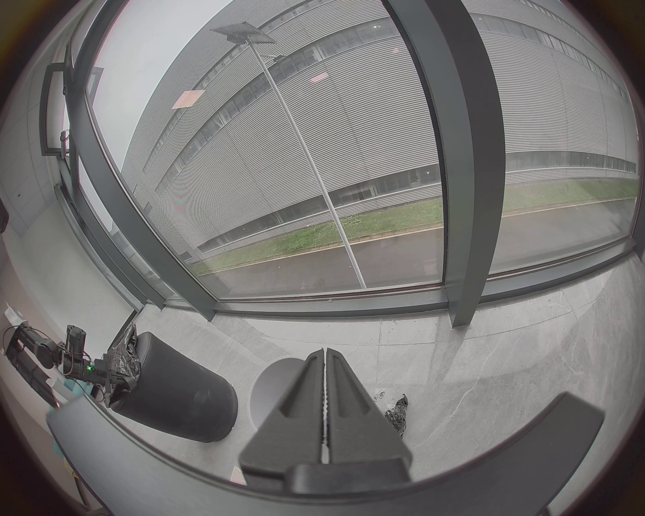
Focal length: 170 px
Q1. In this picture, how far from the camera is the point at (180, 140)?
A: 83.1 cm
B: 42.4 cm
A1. B

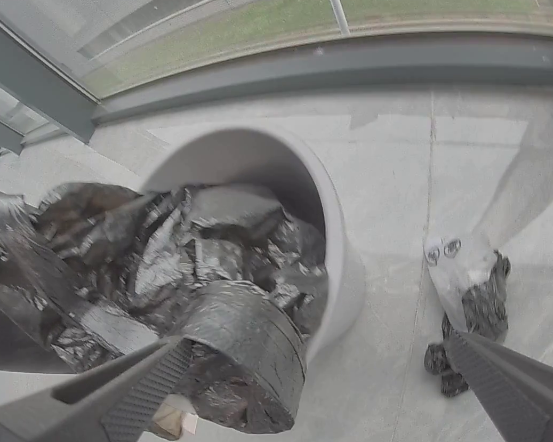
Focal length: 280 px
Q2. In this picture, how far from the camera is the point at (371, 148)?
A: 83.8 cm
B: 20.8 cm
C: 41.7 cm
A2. C

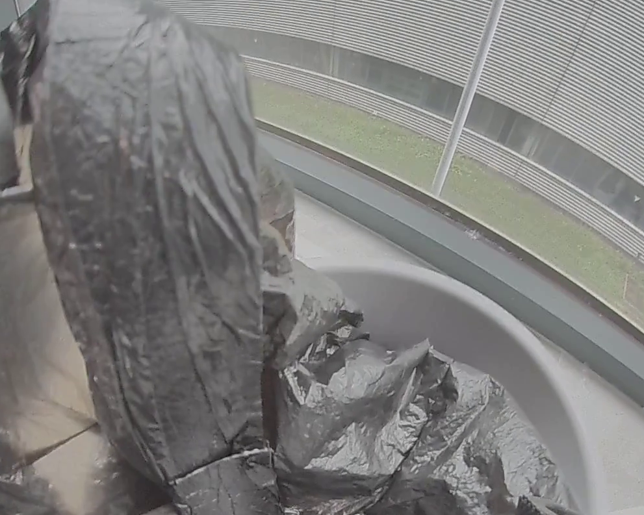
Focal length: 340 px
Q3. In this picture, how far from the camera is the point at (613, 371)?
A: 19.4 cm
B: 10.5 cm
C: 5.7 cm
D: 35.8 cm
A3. D

